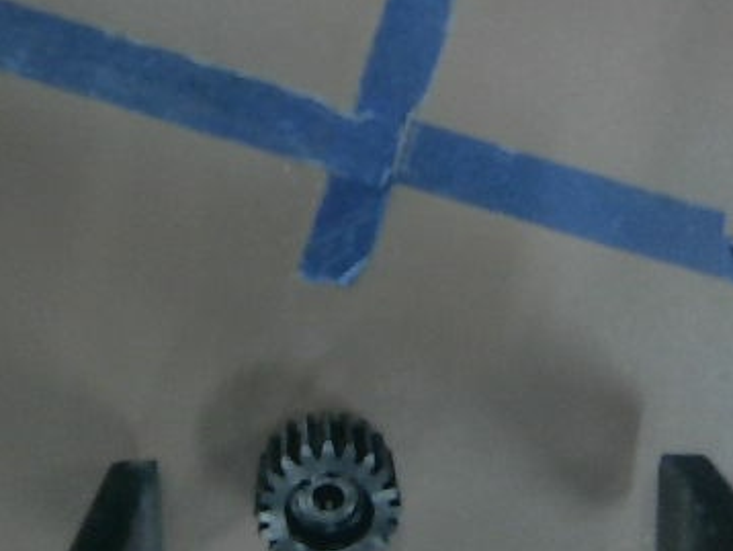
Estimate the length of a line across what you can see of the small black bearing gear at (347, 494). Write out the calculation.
Real size ≈ 2.1 cm
Opposite edges: (256, 494), (398, 494)
Apparent size = 398 - 256 = 142 px
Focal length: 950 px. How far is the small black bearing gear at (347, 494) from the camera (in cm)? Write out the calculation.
Depth = focal length × real size / apparent size = 950 × 2.1 / 142 = 14.0 cm
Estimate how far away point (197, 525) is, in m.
0.152
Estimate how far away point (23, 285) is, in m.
0.143
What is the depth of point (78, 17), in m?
0.135
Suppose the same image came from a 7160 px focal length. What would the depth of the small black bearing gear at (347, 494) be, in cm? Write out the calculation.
Depth = focal length × real size / apparent size = 7160 × 2.1 / 142 = 105.9 cm
